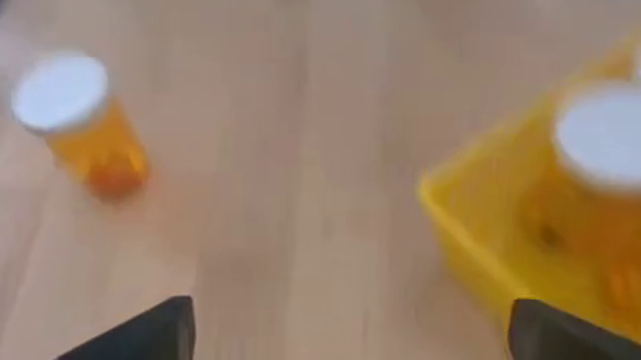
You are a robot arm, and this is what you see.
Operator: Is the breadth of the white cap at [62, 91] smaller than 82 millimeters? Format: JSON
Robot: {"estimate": true}
